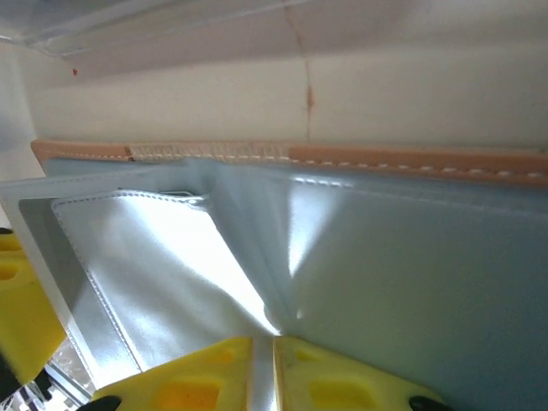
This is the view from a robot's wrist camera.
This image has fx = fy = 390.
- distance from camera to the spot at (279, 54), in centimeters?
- 6.1cm
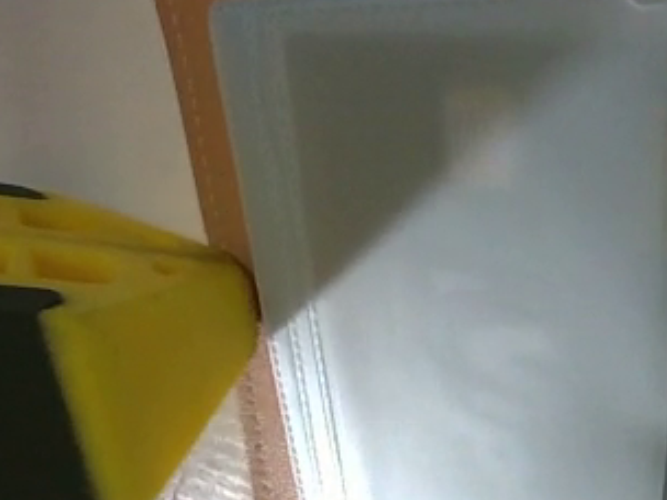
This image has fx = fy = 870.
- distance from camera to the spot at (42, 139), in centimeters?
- 16.2cm
